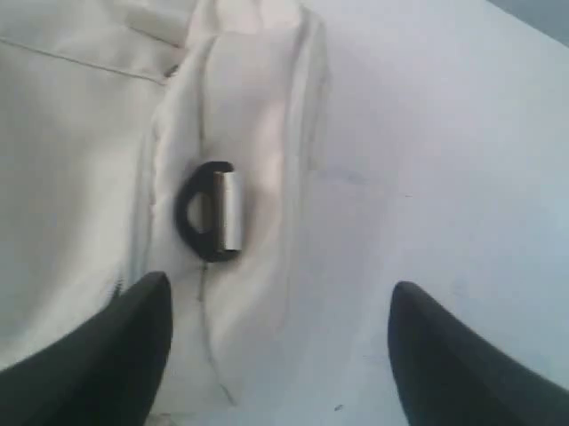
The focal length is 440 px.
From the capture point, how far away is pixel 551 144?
435 millimetres

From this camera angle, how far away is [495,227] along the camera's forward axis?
0.40 m

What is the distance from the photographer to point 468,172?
1.354ft

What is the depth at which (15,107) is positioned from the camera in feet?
0.94

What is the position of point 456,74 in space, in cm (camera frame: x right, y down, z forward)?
(17.1, -11.9, 43.7)

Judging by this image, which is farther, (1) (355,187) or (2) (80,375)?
(1) (355,187)

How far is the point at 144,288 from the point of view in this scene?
0.342ft

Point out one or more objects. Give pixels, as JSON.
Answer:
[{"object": "black clip", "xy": [209, 213]}]

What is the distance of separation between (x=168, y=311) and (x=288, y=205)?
0.380ft

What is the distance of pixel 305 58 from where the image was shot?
0.24m

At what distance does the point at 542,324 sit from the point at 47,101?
432mm

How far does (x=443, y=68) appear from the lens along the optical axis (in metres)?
0.44

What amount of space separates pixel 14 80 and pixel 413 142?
1.058ft

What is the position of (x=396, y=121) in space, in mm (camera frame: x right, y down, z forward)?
(107, -69, 414)

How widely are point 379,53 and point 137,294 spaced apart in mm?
385

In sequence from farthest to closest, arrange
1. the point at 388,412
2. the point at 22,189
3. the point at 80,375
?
the point at 388,412
the point at 22,189
the point at 80,375

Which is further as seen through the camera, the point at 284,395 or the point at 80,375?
the point at 284,395

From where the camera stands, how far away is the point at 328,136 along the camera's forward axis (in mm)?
399
